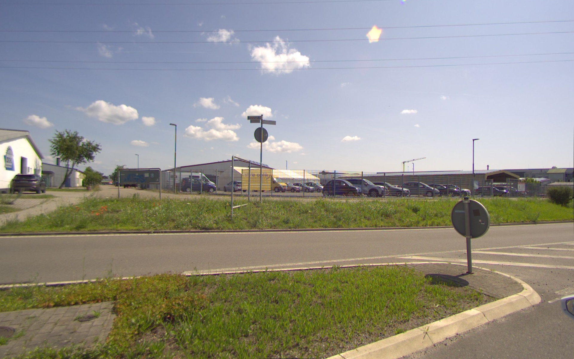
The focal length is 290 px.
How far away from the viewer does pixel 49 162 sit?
67.6m

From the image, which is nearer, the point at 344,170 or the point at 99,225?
the point at 99,225

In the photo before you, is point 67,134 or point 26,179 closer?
point 26,179

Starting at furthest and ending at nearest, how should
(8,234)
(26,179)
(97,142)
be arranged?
(97,142) > (26,179) > (8,234)

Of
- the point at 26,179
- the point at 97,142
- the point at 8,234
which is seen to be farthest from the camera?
the point at 97,142

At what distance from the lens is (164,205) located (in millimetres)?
10274

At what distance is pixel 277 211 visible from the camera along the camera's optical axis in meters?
10.6

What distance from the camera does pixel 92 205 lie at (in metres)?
10.6

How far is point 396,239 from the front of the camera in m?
8.00

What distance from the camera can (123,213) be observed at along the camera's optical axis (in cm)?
892

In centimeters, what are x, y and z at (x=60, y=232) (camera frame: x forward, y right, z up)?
(756, -586, -126)

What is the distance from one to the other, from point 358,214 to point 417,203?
315 cm

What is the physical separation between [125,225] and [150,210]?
1.16 meters

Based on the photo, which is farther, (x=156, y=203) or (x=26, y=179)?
(x=26, y=179)

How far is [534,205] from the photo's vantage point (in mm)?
16450

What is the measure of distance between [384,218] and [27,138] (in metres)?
39.8

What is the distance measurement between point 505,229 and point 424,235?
4.09 m

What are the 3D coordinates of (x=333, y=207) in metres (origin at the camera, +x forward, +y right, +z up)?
(11.13, 1.68, -0.94)

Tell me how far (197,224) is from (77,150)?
39.5 metres

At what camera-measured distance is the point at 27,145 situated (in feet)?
108

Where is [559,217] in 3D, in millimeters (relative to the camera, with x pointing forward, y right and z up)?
(14609, 13398, -1702)

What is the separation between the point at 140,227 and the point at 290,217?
4.53 m

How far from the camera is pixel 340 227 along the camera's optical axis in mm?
9637
